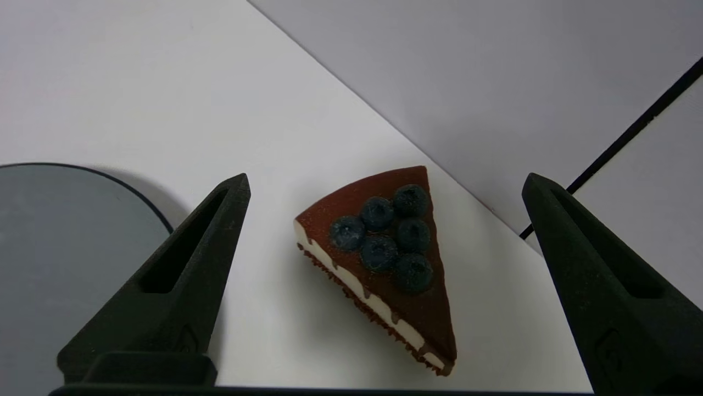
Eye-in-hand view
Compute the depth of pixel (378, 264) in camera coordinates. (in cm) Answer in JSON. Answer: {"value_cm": 14.7}
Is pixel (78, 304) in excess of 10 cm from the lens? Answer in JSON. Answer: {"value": true}
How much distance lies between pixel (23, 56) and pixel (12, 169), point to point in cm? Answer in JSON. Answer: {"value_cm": 13.1}
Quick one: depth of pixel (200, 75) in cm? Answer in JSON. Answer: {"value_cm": 27.1}
